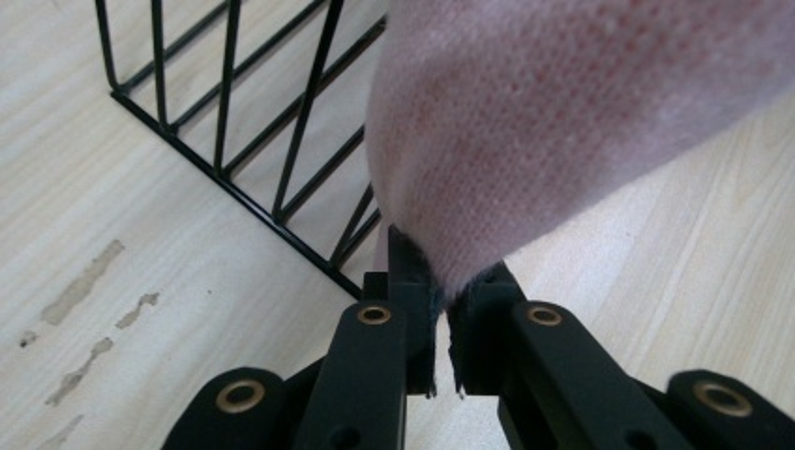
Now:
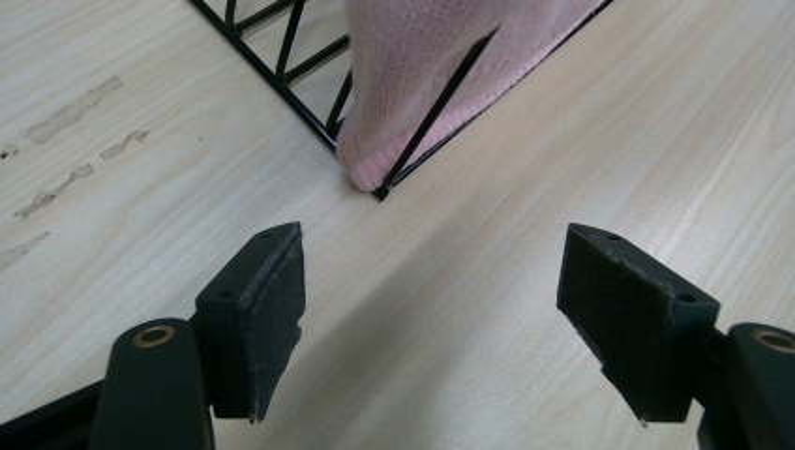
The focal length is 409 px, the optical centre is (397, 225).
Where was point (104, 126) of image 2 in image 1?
[114, 295]
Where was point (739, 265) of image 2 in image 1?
[721, 326]
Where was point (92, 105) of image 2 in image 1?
[99, 275]
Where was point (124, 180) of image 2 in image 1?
[145, 348]
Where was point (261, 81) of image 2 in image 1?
[257, 222]
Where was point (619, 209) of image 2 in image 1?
[608, 290]
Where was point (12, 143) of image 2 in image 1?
[29, 329]
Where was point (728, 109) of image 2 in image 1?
[696, 170]
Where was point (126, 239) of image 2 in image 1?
[157, 407]
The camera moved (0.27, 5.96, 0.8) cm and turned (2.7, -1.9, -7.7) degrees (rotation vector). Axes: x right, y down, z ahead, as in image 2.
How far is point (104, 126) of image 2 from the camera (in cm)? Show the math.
Match in image 1: (114, 295)
Lens distortion: small
With the camera's turn undone = (114, 295) rotated by (-2.7, 1.9, 7.7) degrees = (124, 276)
Shift in y = 276 − 126 = 150 px
Pixels from centre = 276 − 225 = 51 px
Depth = (focal length × move down − pixels from centre × move ahead) ÷ shift = (409 × 5.96 − 51 × 0.8) ÷ 150 = (2437.64 − 40.8) ÷ 150 = 2396.84 ÷ 150 = 16.0 cm
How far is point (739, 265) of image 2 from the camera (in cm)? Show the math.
Match in image 1: (721, 326)
Lens distortion: small
With the camera's turn undone = (721, 326) rotated by (-2.7, 1.9, 7.7) degrees = (730, 395)
Shift in y = 395 − 265 = 130 px
Pixels from centre = 395 − 225 = 170 px
Depth = (focal length × move down − pixels from centre × move ahead) ÷ shift = (409 × 5.96 − 170 × 0.8) ÷ 130 = (2437.64 − 136) ÷ 130 = 2301.64 ÷ 130 = 17.7 cm
